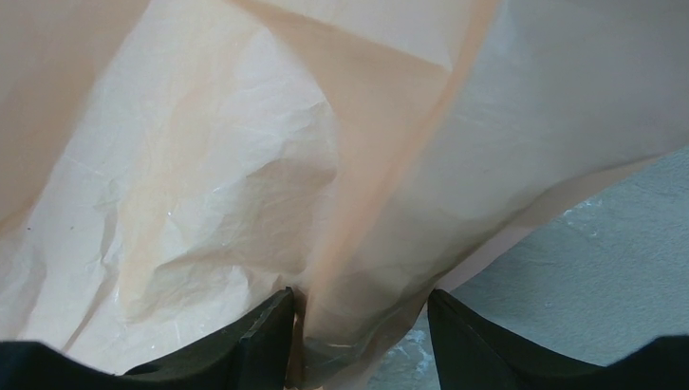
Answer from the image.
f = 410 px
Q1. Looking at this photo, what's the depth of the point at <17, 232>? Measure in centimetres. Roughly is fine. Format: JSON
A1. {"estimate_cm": 20}

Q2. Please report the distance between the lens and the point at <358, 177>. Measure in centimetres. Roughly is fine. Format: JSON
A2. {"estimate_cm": 15}

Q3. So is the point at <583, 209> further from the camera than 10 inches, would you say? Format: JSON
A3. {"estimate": false}

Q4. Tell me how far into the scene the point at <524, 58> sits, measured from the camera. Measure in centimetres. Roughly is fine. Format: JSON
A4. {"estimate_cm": 12}

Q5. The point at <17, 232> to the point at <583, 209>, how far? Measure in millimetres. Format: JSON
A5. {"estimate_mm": 247}

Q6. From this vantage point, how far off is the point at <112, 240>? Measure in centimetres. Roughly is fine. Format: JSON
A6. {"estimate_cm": 19}

